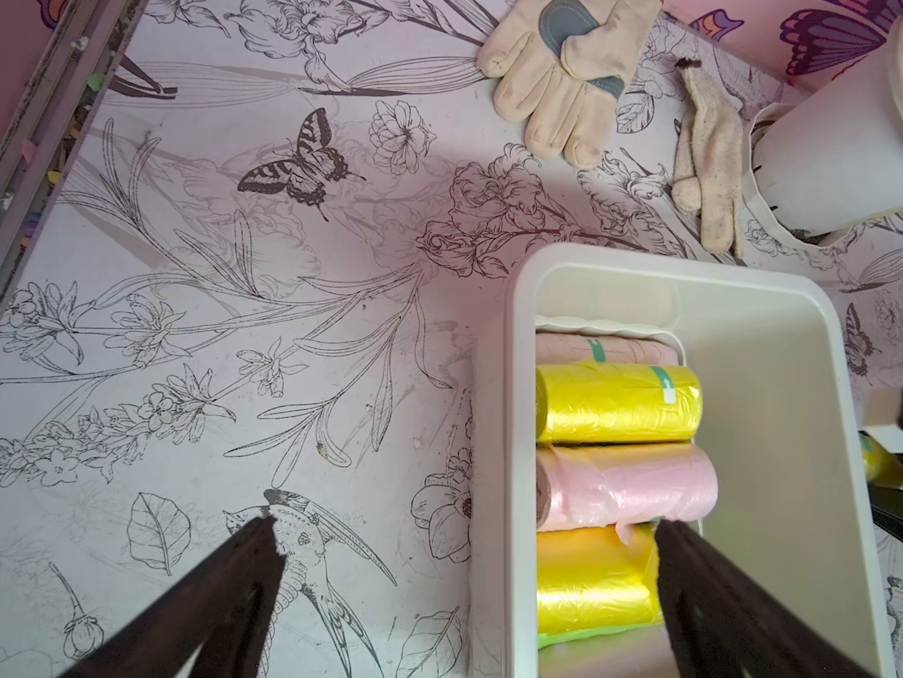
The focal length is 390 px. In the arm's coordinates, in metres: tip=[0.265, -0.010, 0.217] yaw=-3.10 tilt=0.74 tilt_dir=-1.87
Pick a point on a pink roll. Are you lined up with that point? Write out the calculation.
Pink roll: pixel (599, 486)
Where the gripper would land, going straight down: (388, 457)
Offset right in the picture ≈ 0.114 m
Offset up in the picture ≈ -0.011 m
Picture right, in the arm's axes = (cos(yaw), sin(yaw)) = (cos(-3.10), sin(-3.10)) = (-0.999, -0.042)
Picture up, in the arm's axes = (-sin(yaw), cos(yaw)) = (0.042, -0.999)
Move = offset right × picture right + offset up × picture up = 0.114 × (-0.999, -0.042) + (-0.011) × (0.042, -0.999) = (-0.114, 0.006) m
New position = tip + move = (0.265, -0.010) + (-0.114, 0.006) = (0.151, -0.004) m
Length of the move = √((-0.114)² + 0.006²) = 0.114 m
Lined up (within 0.02 m)? 0.114 ≥ 0.02, so no
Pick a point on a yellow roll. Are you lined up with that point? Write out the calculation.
Yellow roll: pixel (602, 403)
Where the gripper would land, going straight down: (388, 457)
Offset right in the picture ≈ 0.125 m
Offset up in the picture ≈ 0.034 m
Picture right, in the arm's axes = (cos(yaw), sin(yaw)) = (cos(-3.10), sin(-3.10)) = (-0.999, -0.042)
Picture up, in the arm's axes = (-sin(yaw), cos(yaw)) = (0.042, -0.999)
Move = offset right × picture right + offset up × picture up = 0.125 × (-0.999, -0.042) + 0.034 × (0.042, -0.999) = (-0.123, -0.039) m
New position = tip + move = (0.265, -0.010) + (-0.123, -0.039) = (0.142, -0.049) m
Length of the move = √((-0.123)² + (-0.039)²) = 0.129 m
Lined up (within 0.02 m)? 0.129 ≥ 0.02, so no
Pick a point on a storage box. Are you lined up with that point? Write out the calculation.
Storage box: pixel (751, 325)
Where the gripper would land, going straight down: (388, 457)
Offset right in the picture ≈ 0.229 m
Offset up in the picture ≈ 0.083 m
Picture right, in the arm's axes = (cos(yaw), sin(yaw)) = (cos(-3.10), sin(-3.10)) = (-0.999, -0.042)
Picture up, in the arm's axes = (-sin(yaw), cos(yaw)) = (0.042, -0.999)
Move = offset right × picture right + offset up × picture up = 0.229 × (-0.999, -0.042) + 0.083 × (0.042, -0.999) = (-0.225, -0.093) m
New position = tip + move = (0.265, -0.010) + (-0.225, -0.093) = (0.040, -0.103) m
Length of the move = √((-0.225)² + (-0.093)²) = 0.243 m
Lined up (within 0.02 m)? 0.243 ≥ 0.02, so no
